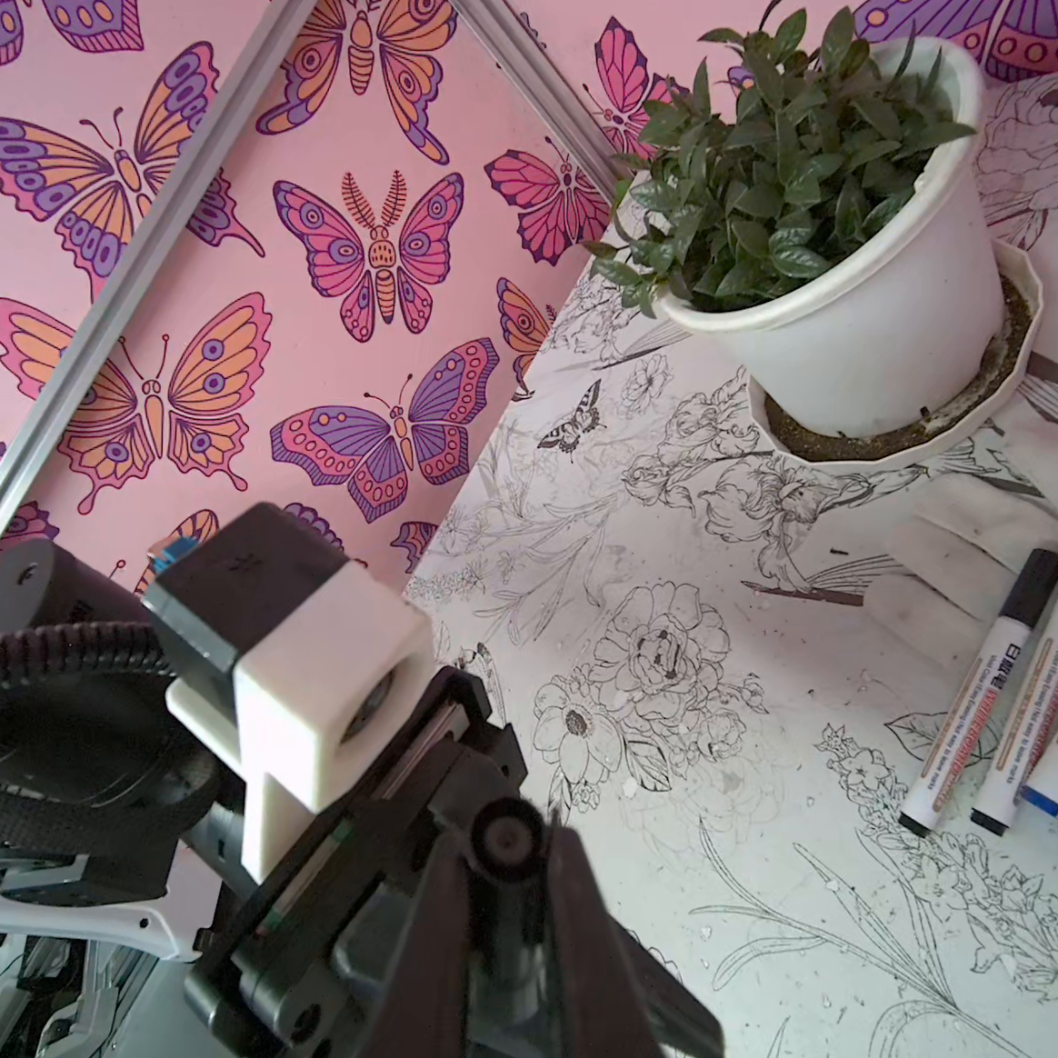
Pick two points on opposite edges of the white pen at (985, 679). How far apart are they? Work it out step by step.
True size ≈ 13.6 cm
Edge pixels: (910, 830), (1050, 551)
Apparent size = √((1050 - 910)² + (830 - 551)²) = 312 px
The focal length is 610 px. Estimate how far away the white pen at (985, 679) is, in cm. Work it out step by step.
Distance from the camera = focal length · true size / apparent size = 610 · 13.6 / 312 = 26.6 cm
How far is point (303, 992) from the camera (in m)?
0.133
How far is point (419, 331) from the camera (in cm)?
73.7
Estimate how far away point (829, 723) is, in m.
0.338
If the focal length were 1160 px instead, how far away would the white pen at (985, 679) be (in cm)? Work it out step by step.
Distance from the camera = focal length · true size / apparent size = 1160 · 13.6 / 312 = 50.6 cm
